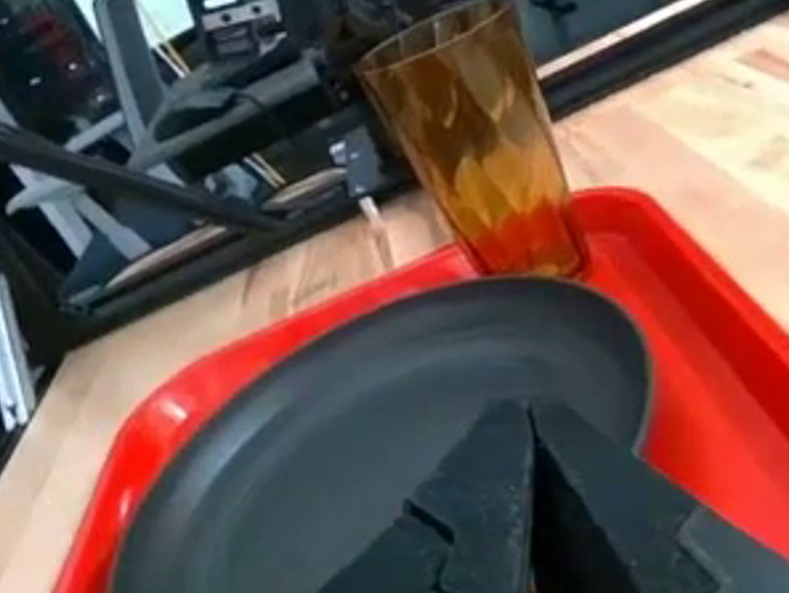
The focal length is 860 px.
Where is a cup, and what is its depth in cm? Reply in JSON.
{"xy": [450, 73], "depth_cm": 42.9}
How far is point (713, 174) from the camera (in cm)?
55.3
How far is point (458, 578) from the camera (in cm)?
6.1
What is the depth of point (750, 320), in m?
0.370
